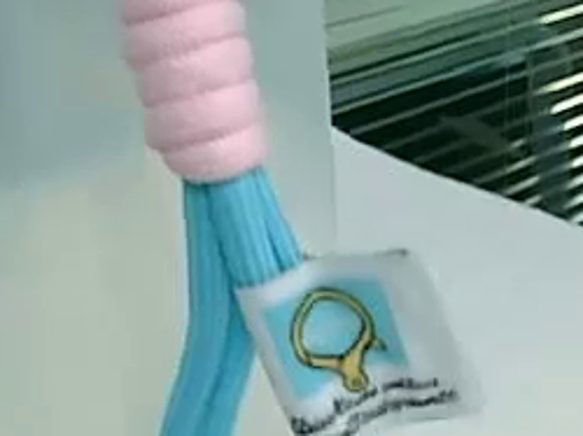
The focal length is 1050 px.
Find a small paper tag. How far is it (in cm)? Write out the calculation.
Pixel: (360, 353)
Opposite edges: (274, 386), (441, 314)
Apparent span = √((441 − 274)² + (386 − 314)²) = 182 px
Actual span ≈ 2.5 cm
Distance = focal length × actual span ÷ apparent span = 1050 × 2.5 ÷ 182 = 14.4 cm
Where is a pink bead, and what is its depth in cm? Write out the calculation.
Pixel: (187, 52)
Opposite edges: (126, 41), (243, 22)
Apparent span = √((243 − 126)² + (41 − 22)²) = 119 px
Actual span ≈ 1.4 cm
Distance = focal length × actual span ÷ apparent span = 1050 × 1.4 ÷ 119 = 12.4 cm
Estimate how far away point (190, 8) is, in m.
0.125
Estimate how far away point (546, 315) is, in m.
0.499
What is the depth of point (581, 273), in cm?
53.6
